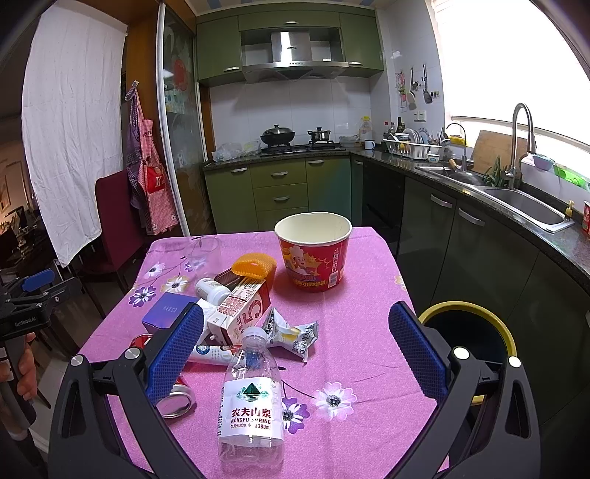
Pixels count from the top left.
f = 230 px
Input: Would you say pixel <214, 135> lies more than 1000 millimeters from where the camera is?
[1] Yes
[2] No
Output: 1
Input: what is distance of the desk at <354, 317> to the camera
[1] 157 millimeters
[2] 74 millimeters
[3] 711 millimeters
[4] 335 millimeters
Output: 4
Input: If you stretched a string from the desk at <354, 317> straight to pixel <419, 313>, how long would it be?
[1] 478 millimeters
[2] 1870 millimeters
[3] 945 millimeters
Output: 3
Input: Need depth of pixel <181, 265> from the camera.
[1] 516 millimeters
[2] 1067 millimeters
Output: 1
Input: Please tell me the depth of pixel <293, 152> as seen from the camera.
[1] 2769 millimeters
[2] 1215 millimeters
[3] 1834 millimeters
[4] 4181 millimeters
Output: 3
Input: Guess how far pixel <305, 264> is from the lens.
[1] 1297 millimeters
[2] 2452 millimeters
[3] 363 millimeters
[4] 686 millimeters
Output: 3
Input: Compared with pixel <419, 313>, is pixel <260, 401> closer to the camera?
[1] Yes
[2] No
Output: 1
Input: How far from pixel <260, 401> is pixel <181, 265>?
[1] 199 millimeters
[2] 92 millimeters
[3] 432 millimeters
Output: 3
